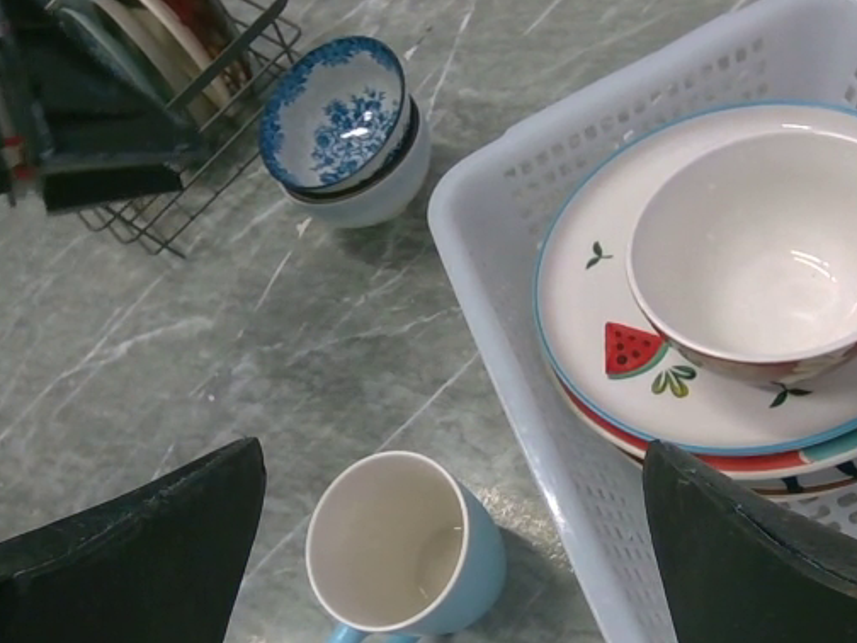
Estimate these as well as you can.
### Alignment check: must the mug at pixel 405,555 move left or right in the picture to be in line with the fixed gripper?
right

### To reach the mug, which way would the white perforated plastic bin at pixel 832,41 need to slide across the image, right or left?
left

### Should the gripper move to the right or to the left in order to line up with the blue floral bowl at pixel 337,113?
left

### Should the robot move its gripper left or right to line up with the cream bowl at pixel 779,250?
right

